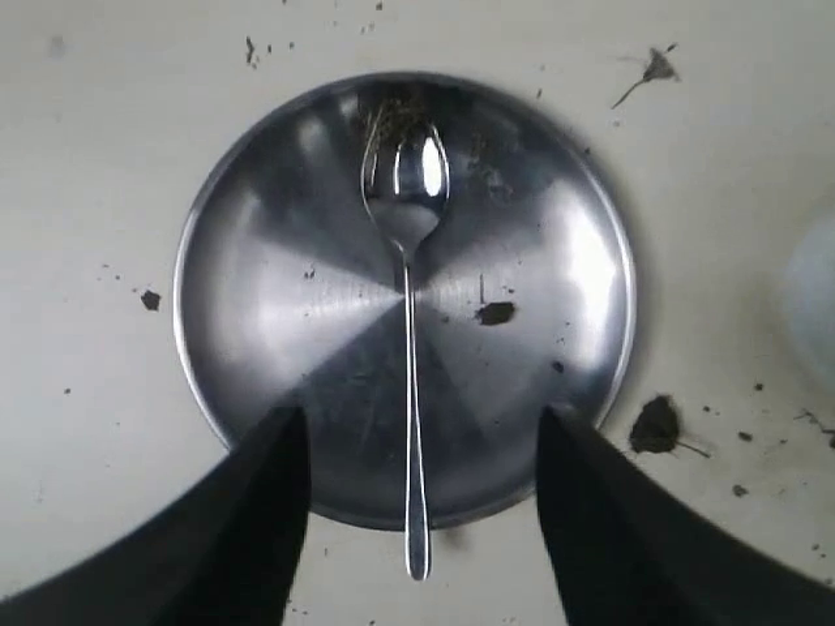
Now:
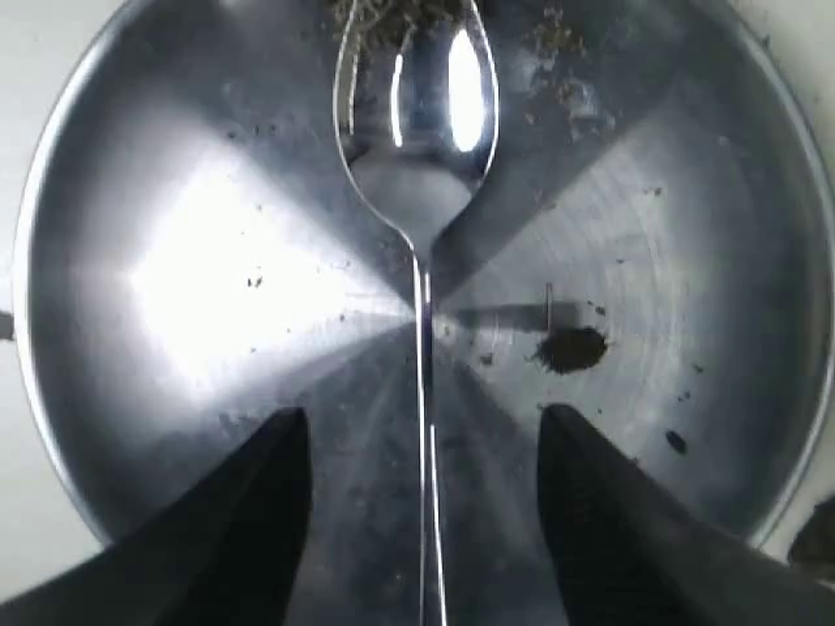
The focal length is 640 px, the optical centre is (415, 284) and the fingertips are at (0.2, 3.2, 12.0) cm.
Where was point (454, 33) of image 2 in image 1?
[425, 141]
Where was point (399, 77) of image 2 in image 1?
[398, 162]
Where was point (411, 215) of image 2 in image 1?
[403, 232]
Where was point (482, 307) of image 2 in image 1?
[442, 289]
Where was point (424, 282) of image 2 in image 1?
[409, 273]
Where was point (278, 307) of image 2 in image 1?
[323, 290]
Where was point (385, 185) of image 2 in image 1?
[388, 215]
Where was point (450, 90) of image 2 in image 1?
[424, 166]
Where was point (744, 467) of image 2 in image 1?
[591, 379]
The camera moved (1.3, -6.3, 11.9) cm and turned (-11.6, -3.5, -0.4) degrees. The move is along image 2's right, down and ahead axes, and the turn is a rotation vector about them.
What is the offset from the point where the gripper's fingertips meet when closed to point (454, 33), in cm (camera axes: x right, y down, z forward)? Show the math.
In image 1: (425, 141)
Lens distortion: small, but the shift is too small to rely on once the turn is undone
Depth ≈ 14.2 cm
Right of the camera = (x - centre x) · depth / focal length = (454 - 415) · 14.2 / 640 = 0.9 cm
Down from the camera = (y - centre y) · depth / focal length = (33 - 284) · 14.2 / 640 = -5.6 cm
Offset = (right, down, depth) - fingertips = (0.9, -5.6, 14.2) - (0.2, 3.2, 12.0) = (0.7, -8.8, 2.2) cm
Between the fingers? no
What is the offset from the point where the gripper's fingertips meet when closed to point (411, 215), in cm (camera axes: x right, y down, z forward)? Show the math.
In image 1: (403, 232)
Lens distortion: small
With the camera's turn undone = (403, 232) rotated by (11.6, 3.5, 0.4) degrees = (443, 97)
Parallax in y = 97 - 215 = -118 px
Pixels from centre = 97 - 284 = -187 px
Depth = (focal length · move down - pixels from centre · move ahead) / parallax = (640 · (-6.3) - (-187) · 11.9) / (-118) = (-4032 - (-2225.3)) / (-118) = -1806.7 / (-118) = 15.3 cm
Right of the camera = (x - centre x) · depth / focal length = (411 - 415) · 15.3 / 640 = -0.1 cm
Down from the camera = (y - centre y) · depth / focal length = (215 - 284) · 15.3 / 640 = -1.6 cm
Offset = (right, down, depth) - fingertips = (-0.1, -1.6, 15.3) - (0.2, 3.2, 12.0) = (-0.3, -4.8, 3.3) cm
Between the fingers? no
